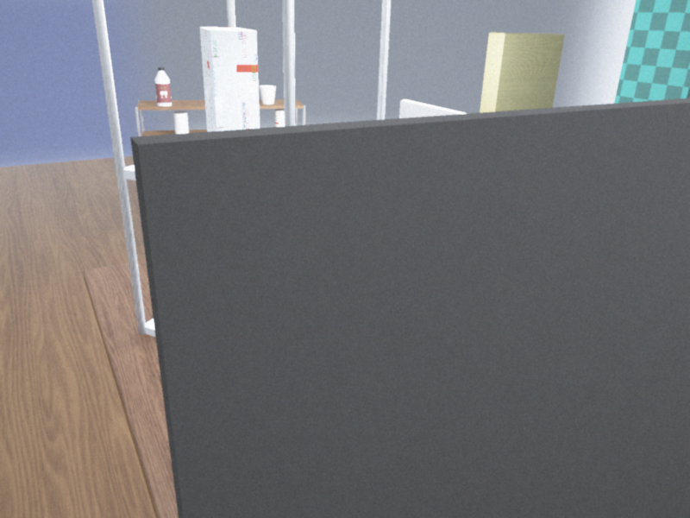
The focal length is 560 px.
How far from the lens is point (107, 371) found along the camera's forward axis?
6.773ft

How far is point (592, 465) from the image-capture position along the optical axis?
632 mm

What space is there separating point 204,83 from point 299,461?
690 mm

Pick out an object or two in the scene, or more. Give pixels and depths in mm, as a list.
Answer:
- box [230, 78]: 777 mm

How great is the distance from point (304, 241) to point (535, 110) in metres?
0.206

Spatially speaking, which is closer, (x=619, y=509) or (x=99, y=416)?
(x=619, y=509)

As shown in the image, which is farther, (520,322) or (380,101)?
(380,101)

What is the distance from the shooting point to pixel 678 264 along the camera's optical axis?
56.4cm

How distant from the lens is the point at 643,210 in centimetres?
49.9

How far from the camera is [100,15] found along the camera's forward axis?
2.627 ft

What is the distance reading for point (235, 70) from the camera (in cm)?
77.5

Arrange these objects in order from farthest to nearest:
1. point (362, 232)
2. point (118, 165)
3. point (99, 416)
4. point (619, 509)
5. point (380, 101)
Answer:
point (99, 416) → point (380, 101) → point (118, 165) → point (619, 509) → point (362, 232)

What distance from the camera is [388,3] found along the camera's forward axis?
0.923m

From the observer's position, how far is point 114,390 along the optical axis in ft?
6.437

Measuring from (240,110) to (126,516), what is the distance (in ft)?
3.929

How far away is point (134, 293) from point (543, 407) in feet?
2.352

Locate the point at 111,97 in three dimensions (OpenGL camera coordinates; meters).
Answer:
(-0.354, 0.244, -0.846)

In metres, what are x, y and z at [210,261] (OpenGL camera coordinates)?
(-0.075, -0.001, -0.309)
